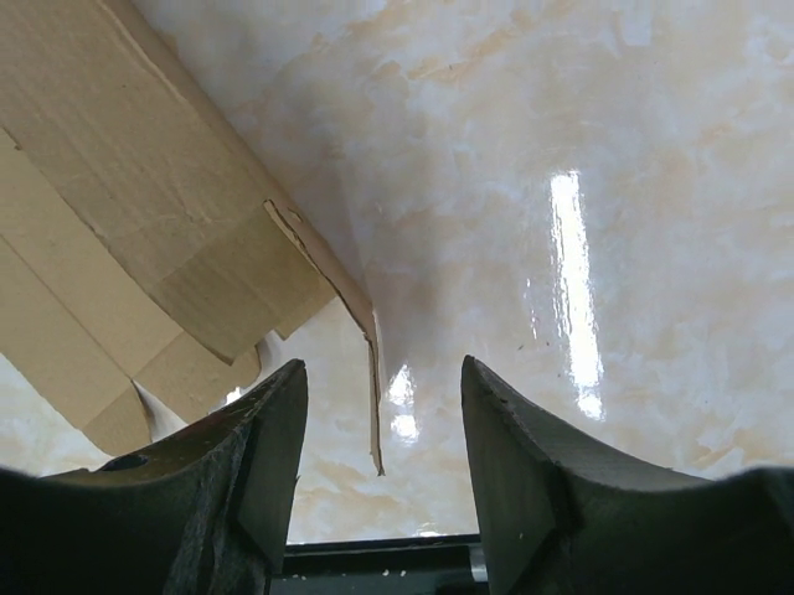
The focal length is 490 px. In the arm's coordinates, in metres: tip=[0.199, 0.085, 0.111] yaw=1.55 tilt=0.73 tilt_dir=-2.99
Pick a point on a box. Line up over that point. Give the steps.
Box: pixel (150, 229)
Spot straight below the gripper: (417, 311)
Offset right in the picture ~ -0.076 m
Offset up in the picture ~ 0.041 m
Picture right, in the arm's axes = (cos(yaw), sin(yaw)) = (cos(1.55), sin(1.55)) = (0.021, 1.000)
Picture up, in the arm's axes = (-sin(yaw), cos(yaw)) = (-1.000, 0.021)
Move = offset right * picture right + offset up * picture up = -0.076 * (0.021, 1.000) + 0.041 * (-1.000, 0.021) = (-0.043, -0.075) m
New position = tip + move = (0.199, 0.085) + (-0.043, -0.075) = (0.156, 0.010) m
Distance to move = sqrt((-0.043)**2 + (-0.075)**2) = 0.086 m
Lined up already (within 0.02 m)? 0.086 >= 0.02, so no
